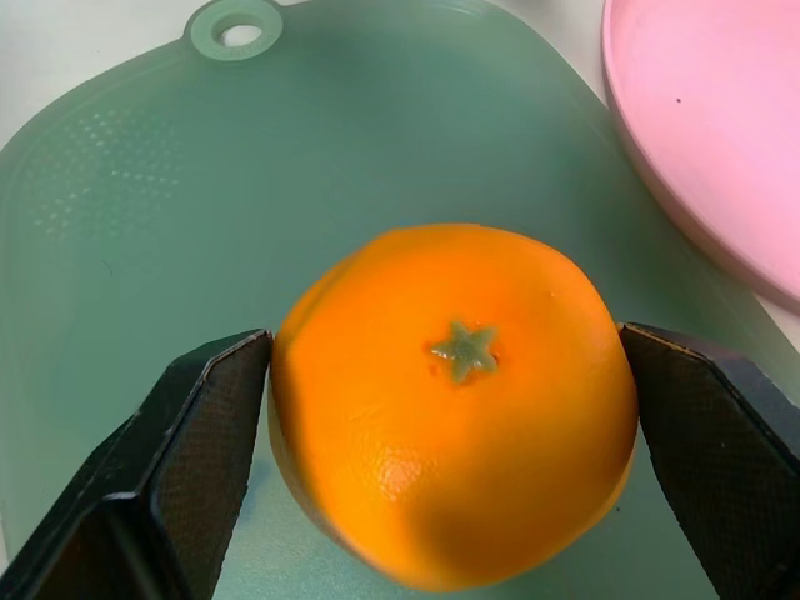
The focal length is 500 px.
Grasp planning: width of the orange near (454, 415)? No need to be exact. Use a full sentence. The real width of the orange near (454, 415) is roughly 6 centimetres.
